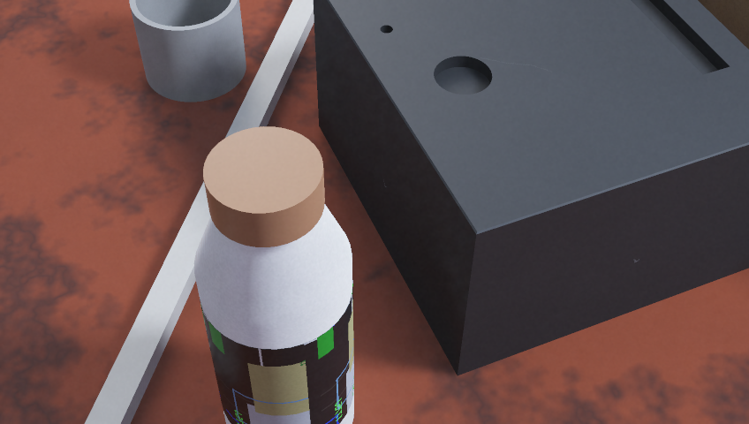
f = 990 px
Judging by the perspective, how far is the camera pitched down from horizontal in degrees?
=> about 49°
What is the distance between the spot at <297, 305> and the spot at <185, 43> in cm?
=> about 19.0 centimeters
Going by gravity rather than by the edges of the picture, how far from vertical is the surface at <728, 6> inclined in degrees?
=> about 0°
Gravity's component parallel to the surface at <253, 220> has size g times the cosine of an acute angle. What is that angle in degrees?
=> about 0°
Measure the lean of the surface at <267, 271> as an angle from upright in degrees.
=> about 21°
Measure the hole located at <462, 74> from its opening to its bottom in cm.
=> about 0.5 centimeters
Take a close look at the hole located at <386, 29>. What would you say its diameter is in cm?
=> about 0.5 centimeters
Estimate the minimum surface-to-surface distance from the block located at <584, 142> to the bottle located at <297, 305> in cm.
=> about 3.7 centimeters
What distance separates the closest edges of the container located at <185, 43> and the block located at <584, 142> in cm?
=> about 4.6 centimeters
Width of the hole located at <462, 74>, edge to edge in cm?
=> about 2.0 centimeters
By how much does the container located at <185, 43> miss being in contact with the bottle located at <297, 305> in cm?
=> about 14.0 centimeters
